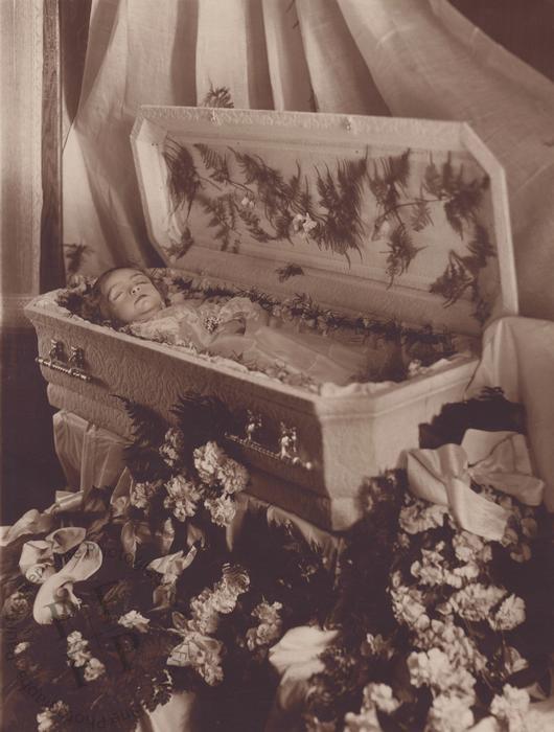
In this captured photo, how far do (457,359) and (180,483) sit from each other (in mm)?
753

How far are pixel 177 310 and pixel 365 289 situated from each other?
0.60 meters

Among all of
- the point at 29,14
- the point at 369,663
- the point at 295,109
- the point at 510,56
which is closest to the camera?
the point at 369,663

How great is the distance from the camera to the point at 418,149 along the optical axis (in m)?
1.96

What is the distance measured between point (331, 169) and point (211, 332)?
623 mm

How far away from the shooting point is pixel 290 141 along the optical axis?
2.29 meters

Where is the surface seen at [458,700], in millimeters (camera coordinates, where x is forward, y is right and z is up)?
(1486, 338, -623)

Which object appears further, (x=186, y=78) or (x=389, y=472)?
(x=186, y=78)

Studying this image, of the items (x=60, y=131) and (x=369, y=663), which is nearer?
(x=369, y=663)

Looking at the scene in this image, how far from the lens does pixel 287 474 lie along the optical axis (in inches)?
73.6

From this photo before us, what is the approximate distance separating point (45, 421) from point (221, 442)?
142cm

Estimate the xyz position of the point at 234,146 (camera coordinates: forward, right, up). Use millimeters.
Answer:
(2477, -131, 680)

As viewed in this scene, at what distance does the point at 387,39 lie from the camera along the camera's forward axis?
6.95 feet

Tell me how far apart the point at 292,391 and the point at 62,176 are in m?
1.89

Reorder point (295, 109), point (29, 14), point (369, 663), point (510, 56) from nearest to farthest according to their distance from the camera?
point (369, 663) < point (510, 56) < point (295, 109) < point (29, 14)

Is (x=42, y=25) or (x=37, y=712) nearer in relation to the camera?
(x=37, y=712)

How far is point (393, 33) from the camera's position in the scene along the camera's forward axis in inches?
83.0

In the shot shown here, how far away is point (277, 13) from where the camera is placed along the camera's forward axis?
2406mm

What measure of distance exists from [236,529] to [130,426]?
0.56 meters

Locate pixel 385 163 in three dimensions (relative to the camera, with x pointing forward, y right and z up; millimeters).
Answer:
(2100, 285, 533)

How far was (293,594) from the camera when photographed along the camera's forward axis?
1816mm

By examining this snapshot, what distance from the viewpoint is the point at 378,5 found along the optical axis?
213cm

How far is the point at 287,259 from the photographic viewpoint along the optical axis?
8.62 ft
